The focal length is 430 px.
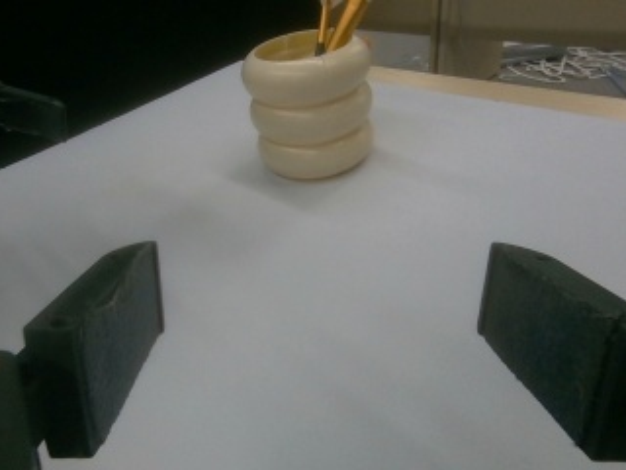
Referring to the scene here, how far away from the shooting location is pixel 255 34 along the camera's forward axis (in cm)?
65.1

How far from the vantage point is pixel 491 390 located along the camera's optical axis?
200mm

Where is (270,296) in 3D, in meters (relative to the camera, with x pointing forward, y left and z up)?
(0.261, 0.026, -0.038)

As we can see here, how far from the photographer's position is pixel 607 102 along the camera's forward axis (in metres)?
0.443

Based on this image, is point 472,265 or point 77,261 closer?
point 472,265

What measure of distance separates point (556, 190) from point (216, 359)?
10.11 inches

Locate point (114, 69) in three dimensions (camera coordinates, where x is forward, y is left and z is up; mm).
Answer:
(516, 250, 209)

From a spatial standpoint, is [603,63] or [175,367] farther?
[603,63]

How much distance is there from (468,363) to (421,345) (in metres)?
0.023

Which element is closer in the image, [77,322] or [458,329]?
[77,322]

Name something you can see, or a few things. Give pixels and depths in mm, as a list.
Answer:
- cup [312, 102]: 312 mm

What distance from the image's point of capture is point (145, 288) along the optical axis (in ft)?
0.299

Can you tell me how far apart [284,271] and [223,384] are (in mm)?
86

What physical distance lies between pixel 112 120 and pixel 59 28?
114 millimetres

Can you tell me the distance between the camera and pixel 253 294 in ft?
0.869

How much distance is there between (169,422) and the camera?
0.203m

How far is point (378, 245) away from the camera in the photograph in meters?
0.287

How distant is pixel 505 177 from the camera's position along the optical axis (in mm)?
330
